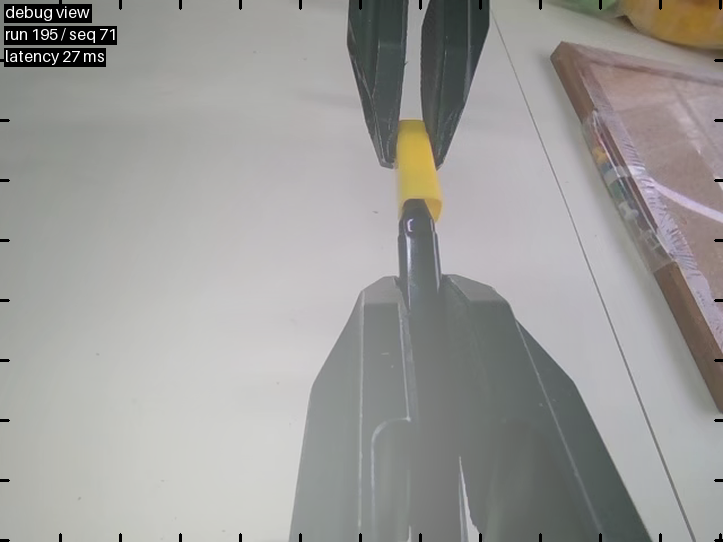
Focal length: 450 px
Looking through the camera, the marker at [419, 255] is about 3.8 inches away.
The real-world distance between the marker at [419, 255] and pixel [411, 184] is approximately 0.8 inches.
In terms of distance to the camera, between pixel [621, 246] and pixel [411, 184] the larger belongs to pixel [621, 246].
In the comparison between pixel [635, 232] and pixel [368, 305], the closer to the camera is pixel [368, 305].
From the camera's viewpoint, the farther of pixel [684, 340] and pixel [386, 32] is pixel [684, 340].
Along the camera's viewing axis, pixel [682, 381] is 10.5 inches out.
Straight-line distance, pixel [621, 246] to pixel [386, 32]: 10.4 inches.
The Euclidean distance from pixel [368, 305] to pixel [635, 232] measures 12.1 inches.
